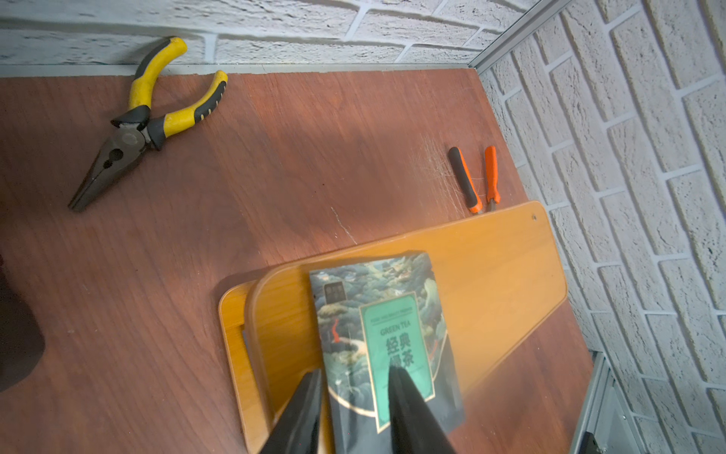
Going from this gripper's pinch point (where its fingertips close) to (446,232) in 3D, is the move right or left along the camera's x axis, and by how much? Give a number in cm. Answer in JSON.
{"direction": "right", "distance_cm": 6.0}

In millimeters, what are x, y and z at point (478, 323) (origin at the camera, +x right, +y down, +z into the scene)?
(81, 56, 170)

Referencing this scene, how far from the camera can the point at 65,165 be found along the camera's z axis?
0.609 ft

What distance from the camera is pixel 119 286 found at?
0.189 metres

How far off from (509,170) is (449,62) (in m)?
0.256

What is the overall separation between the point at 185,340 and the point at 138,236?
85 mm

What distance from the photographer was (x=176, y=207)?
0.715ft

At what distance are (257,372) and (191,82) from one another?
0.267 m

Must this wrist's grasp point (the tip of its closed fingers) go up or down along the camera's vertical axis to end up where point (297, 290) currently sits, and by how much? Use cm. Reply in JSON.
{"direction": "up", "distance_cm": 2.8}

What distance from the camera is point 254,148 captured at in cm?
26.4

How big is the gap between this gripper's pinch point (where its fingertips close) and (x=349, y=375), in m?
0.016

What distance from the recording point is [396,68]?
1.476 ft

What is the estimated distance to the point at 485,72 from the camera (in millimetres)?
611

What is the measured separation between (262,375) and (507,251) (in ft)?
0.650

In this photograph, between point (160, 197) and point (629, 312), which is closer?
point (160, 197)

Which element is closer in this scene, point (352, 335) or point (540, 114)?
point (352, 335)

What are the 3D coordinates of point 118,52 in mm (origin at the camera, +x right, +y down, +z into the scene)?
(-210, -150, 224)

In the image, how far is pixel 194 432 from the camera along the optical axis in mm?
195

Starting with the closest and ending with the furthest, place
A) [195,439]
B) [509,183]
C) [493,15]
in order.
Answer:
[195,439] → [493,15] → [509,183]

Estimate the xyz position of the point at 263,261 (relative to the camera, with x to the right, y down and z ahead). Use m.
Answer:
(-0.091, 0.025, 0.246)

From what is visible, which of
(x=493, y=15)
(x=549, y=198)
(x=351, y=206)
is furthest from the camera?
(x=549, y=198)

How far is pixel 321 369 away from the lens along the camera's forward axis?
10.7 cm

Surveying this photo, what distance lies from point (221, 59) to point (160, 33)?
0.059 m

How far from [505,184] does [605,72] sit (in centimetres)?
24.4

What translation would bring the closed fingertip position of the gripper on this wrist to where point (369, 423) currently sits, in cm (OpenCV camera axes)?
(0.5, 2.6, 1.4)

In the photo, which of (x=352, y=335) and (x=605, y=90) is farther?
(x=605, y=90)

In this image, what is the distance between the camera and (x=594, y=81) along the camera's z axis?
19.11 inches
